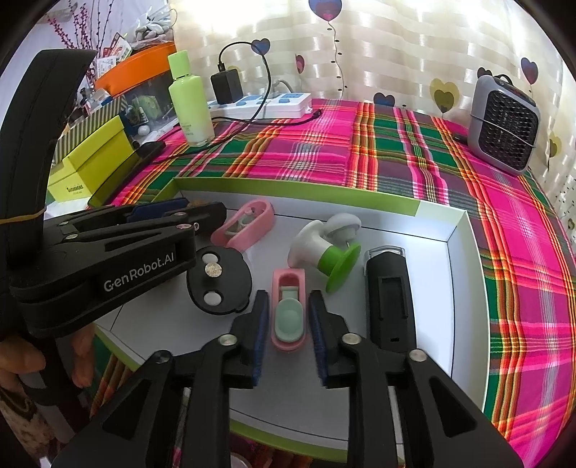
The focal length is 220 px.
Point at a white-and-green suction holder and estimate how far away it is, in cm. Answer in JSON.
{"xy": [310, 247], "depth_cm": 12.3}
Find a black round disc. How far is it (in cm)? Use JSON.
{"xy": [233, 285], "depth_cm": 12.9}
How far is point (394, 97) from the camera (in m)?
0.331
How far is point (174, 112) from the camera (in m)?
0.445
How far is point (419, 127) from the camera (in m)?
0.269
